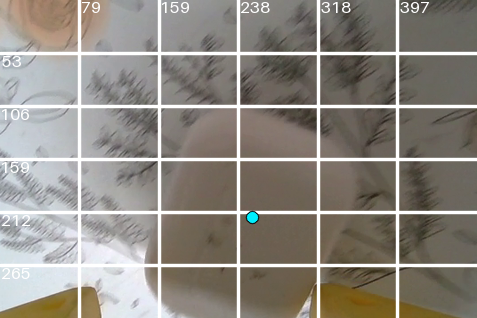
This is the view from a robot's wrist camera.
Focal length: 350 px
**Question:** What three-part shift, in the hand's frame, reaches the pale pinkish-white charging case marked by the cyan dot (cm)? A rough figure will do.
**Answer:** right by 1, up by 3, forward by 0

